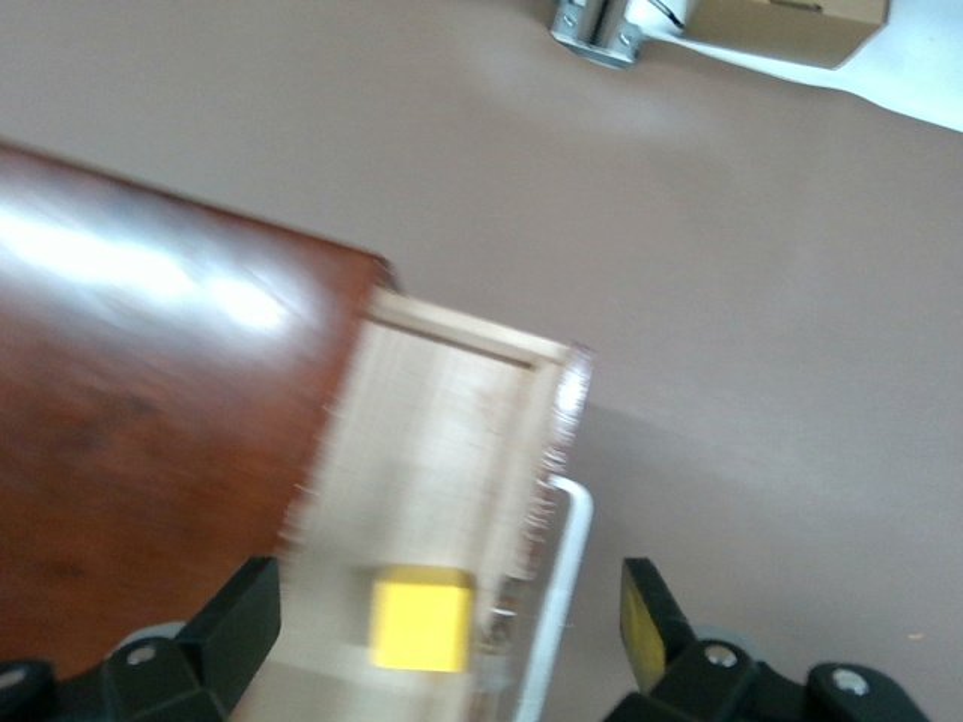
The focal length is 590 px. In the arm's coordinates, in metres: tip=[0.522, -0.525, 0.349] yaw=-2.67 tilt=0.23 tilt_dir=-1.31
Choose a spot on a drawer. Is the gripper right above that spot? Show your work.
Drawer: pixel (437, 450)
Going straight down, the gripper lands at: (455, 507)
Error right in the image: about -0.012 m
Error up in the image: about 0.038 m
Image right, in the arm's axes = (cos(yaw), sin(yaw)) = (cos(-2.67), sin(-2.67)) = (-0.891, -0.454)
Image up, in the arm's axes = (-sin(yaw), cos(yaw)) = (0.454, -0.891)
Move = error right * image right + error up * image up = -0.012 * (-0.891, -0.454) + 0.038 * (0.454, -0.891) = (0.028, -0.028) m
New position = tip + move = (0.522, -0.525) + (0.028, -0.028) = (0.550, -0.553) m
Length of the move = sqrt(0.028^2 + (-0.028)^2) = 0.040 m
Lined up (within 0.02 m)? 0.040 >= 0.02, so no
